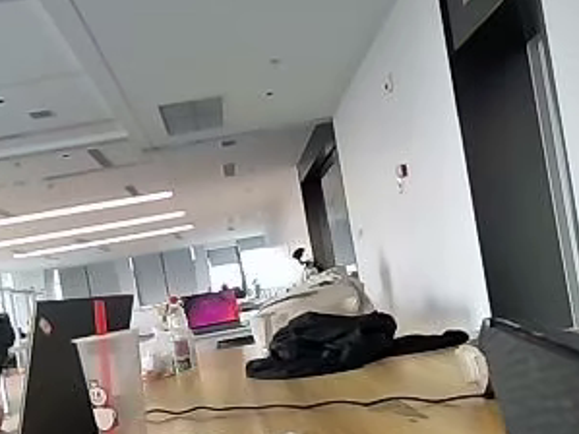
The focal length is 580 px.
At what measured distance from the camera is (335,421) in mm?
767

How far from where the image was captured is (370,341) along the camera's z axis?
1.285 meters

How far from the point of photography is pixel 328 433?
2.351 feet

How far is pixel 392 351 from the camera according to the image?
129.1 centimetres

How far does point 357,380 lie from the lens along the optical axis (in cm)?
103.6

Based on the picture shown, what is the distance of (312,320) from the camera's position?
1432mm

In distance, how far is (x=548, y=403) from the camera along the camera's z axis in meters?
0.074

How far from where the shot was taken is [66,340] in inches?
29.49
